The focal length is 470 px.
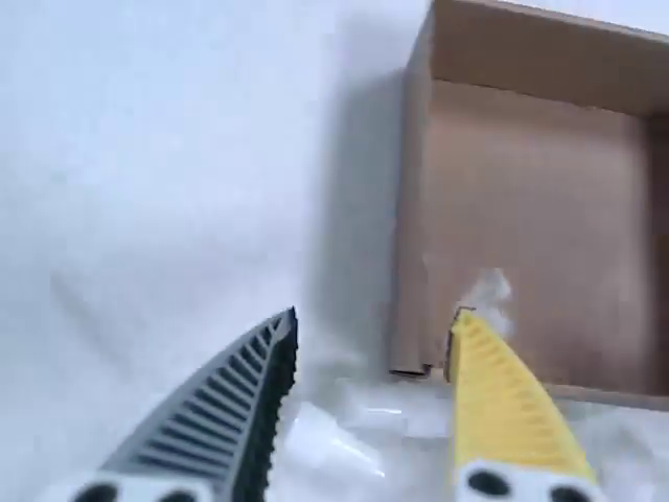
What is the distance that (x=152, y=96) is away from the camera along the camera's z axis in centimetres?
24.0

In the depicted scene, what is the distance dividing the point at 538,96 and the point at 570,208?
0.214 ft

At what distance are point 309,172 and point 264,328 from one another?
13.3 centimetres

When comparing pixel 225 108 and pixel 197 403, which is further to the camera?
pixel 225 108

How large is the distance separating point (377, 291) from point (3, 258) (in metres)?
0.174

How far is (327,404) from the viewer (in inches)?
8.33

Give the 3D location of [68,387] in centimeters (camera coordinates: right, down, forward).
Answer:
(-11.6, 5.8, 20.5)

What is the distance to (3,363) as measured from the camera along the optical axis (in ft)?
0.682

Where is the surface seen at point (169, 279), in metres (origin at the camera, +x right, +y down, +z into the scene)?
(-0.078, 0.012, 0.221)

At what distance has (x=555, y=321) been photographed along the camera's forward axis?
0.232 meters

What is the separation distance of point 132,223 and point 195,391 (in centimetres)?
15.0

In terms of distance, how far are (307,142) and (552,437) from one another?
0.623 ft

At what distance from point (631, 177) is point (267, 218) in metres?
0.195

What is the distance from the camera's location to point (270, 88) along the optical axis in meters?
0.247

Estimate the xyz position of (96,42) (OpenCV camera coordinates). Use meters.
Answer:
(-0.124, -0.109, 0.245)

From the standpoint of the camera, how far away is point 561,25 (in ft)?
0.697

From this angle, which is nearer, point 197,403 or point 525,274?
point 197,403

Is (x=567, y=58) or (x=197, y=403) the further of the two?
(x=567, y=58)

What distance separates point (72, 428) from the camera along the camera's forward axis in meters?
0.199

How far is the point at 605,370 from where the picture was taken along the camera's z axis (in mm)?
227

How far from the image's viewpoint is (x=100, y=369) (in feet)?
0.682
